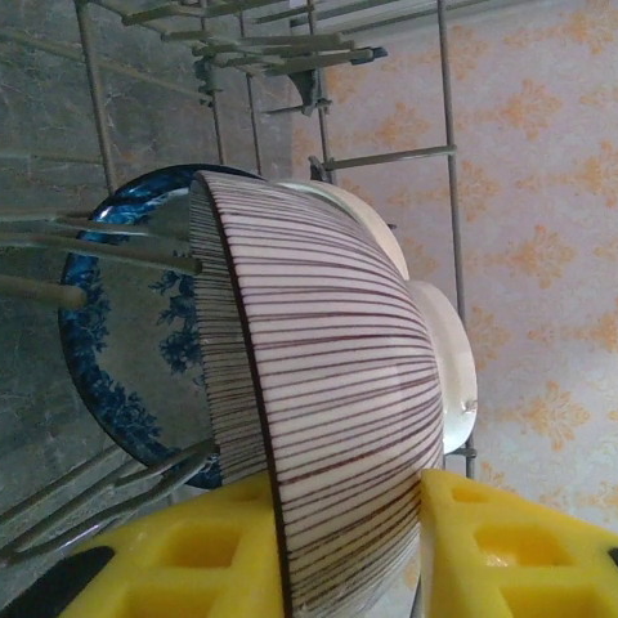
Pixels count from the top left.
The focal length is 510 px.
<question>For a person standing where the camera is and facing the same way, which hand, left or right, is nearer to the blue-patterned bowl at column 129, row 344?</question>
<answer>Left</answer>
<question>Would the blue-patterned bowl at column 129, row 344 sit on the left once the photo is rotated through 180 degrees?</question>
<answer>No</answer>
